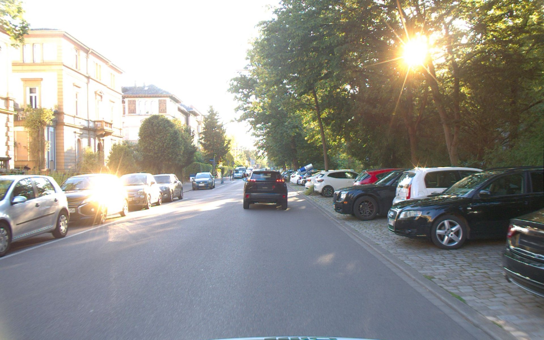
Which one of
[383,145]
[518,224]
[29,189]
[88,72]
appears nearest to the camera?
[518,224]

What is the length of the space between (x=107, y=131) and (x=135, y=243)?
132 feet

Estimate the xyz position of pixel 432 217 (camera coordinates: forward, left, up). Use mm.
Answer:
(8704, -2963, -916)

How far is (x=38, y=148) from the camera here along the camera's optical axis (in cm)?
3600

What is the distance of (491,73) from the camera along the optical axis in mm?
18534

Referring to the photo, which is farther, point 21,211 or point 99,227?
point 99,227

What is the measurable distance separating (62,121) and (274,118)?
24201mm

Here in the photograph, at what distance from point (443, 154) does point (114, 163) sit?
82.7ft

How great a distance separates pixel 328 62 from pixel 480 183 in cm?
946

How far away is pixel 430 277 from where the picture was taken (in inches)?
250

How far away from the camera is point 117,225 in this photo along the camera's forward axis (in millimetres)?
12265

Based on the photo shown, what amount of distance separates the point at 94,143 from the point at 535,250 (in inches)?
1758

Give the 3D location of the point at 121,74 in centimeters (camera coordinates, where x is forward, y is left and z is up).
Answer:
(5324, 1805, 1028)

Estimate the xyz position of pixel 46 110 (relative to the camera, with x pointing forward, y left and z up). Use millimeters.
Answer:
(36185, 18150, 4249)

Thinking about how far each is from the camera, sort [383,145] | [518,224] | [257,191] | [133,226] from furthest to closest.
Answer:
[383,145] > [257,191] > [133,226] > [518,224]

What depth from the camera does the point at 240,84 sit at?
60351mm

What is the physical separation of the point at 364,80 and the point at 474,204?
22497 millimetres

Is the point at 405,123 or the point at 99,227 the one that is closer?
the point at 99,227

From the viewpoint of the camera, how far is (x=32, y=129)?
3627 centimetres

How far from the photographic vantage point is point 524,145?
16.2 meters

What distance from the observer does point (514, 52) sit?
17.8 metres

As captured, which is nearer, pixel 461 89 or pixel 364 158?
pixel 461 89

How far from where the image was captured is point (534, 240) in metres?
4.71
